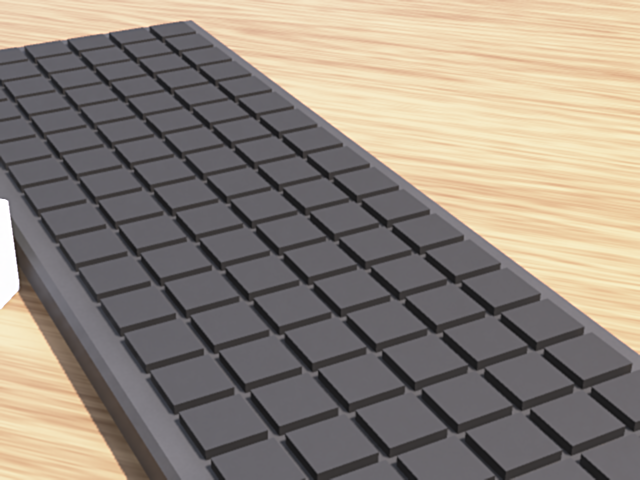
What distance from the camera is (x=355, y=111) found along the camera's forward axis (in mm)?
483

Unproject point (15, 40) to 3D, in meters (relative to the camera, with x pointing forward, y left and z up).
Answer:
(0.553, 0.145, 0.095)

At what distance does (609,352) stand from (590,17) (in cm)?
32.8

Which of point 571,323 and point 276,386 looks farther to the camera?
point 571,323

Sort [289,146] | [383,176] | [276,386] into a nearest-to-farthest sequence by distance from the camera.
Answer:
[276,386], [383,176], [289,146]

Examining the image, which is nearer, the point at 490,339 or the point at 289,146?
the point at 490,339

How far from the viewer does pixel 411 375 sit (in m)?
0.293

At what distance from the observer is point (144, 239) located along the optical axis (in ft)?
1.155

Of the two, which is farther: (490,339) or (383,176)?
(383,176)

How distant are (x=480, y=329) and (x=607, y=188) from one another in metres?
0.135

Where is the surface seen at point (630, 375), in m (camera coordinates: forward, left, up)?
(0.294, -0.079, -0.034)

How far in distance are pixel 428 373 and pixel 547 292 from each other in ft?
0.191

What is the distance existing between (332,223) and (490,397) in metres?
0.096

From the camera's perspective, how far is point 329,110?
483mm

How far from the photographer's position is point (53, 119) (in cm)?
43.0

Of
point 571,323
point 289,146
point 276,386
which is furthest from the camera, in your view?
point 289,146

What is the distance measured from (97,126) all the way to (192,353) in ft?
0.493

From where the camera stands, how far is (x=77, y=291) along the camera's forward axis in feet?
1.088

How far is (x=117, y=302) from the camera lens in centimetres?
32.1

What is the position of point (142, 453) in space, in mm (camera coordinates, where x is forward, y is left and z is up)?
(281, 43, -52)

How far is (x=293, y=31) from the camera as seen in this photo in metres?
0.568

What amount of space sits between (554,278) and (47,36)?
0.987ft

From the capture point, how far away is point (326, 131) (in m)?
0.423
